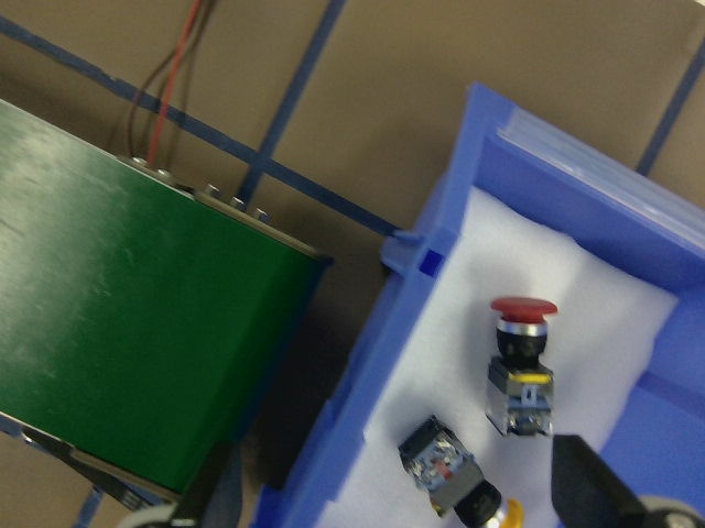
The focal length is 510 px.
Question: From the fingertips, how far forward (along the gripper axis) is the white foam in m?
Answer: I'd say 0.179 m.

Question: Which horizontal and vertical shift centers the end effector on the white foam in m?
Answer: Needs 0.158 m right and 0.005 m up to point at the white foam.

